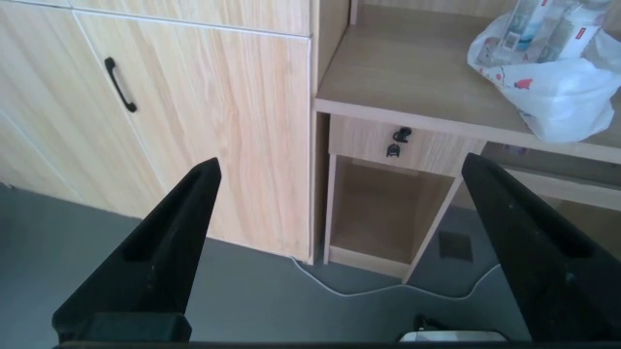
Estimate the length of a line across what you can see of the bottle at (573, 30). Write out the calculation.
True size ≈ 4.8 cm
Edge pixels: (558, 22), (589, 40)
Size in the image = sqrt((589 - 558)^2 + (40 - 22)^2) = 36 px
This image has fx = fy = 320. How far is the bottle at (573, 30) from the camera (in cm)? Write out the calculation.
Distance from the camera = focal length * true size / size in the image = 320 * 4.8 / 36 = 42.7 cm
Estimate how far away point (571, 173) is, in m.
0.560
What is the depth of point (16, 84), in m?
0.693
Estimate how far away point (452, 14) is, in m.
0.755
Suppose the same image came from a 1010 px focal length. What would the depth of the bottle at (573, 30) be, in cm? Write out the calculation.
Distance from the camera = focal length * true size / size in the image = 1010 * 4.8 / 36 = 134.7 cm
